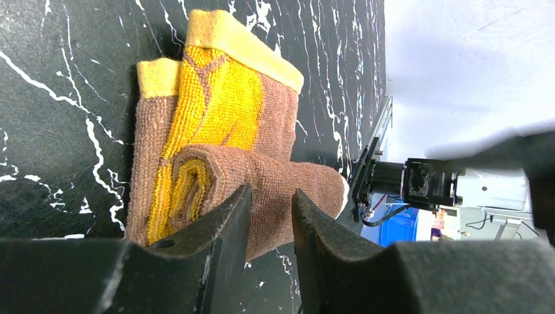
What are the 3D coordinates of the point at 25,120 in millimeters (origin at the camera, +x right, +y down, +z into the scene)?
(-75, -12, 85)

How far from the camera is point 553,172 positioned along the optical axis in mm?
153

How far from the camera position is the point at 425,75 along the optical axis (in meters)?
0.660

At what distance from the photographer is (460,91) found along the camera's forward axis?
2.120 ft

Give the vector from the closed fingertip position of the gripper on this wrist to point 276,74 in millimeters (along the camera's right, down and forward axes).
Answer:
(5, -71, 25)

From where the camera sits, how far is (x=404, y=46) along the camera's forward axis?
643 millimetres

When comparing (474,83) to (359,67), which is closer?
(359,67)

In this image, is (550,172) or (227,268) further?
(550,172)

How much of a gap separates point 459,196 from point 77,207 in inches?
19.72

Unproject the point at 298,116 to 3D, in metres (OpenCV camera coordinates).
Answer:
(0.024, -0.039, 0.256)

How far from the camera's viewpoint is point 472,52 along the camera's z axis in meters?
0.592

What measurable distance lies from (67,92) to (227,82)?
62 mm

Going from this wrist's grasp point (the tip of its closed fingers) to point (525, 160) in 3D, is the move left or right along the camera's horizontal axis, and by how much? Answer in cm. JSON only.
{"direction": "right", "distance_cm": 14.6}

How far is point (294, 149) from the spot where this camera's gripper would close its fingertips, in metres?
0.113

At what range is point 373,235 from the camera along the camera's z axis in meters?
0.680

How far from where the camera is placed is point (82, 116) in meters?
0.099

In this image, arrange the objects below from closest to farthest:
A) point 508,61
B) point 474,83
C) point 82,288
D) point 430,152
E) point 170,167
point 82,288 < point 170,167 < point 508,61 < point 474,83 < point 430,152

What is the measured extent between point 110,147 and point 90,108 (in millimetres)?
16

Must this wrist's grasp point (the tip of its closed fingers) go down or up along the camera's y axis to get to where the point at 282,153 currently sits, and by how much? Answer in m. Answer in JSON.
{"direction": "up", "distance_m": 0.023}

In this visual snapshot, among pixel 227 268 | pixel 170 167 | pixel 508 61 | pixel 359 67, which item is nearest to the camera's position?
pixel 227 268

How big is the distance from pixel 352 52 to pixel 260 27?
0.802 ft

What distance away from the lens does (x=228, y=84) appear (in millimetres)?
132

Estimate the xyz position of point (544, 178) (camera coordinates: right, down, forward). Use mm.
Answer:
(154, 10, 158)

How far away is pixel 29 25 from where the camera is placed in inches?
3.33

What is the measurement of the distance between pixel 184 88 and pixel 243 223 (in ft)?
0.205

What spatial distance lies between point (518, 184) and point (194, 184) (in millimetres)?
489

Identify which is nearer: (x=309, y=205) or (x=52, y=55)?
(x=52, y=55)
